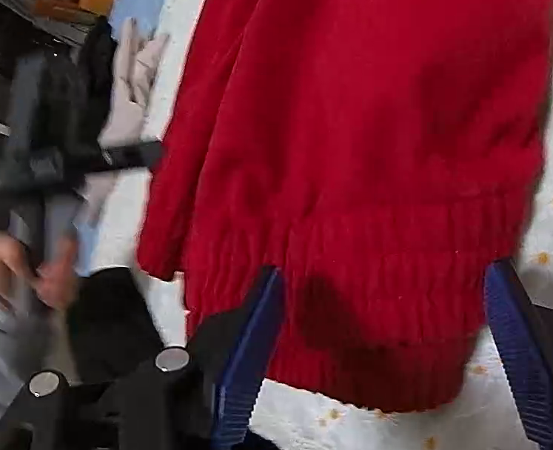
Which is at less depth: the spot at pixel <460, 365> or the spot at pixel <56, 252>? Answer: The spot at pixel <460, 365> is closer to the camera.
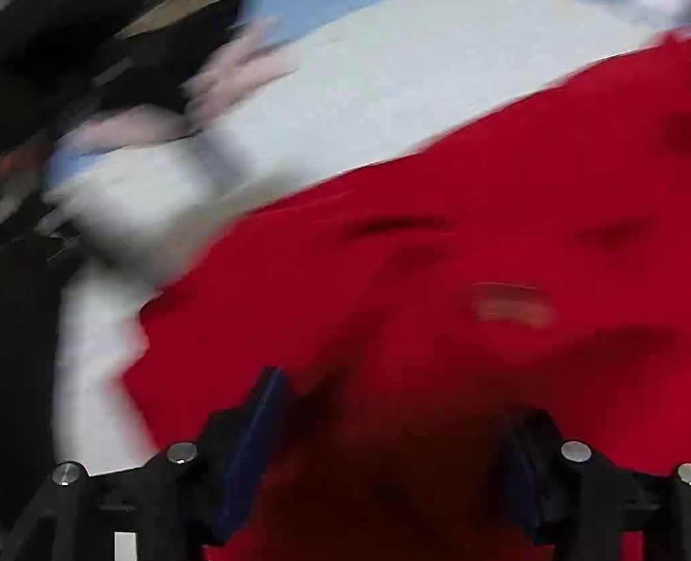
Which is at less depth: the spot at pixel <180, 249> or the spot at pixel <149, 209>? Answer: The spot at pixel <180, 249> is closer to the camera.
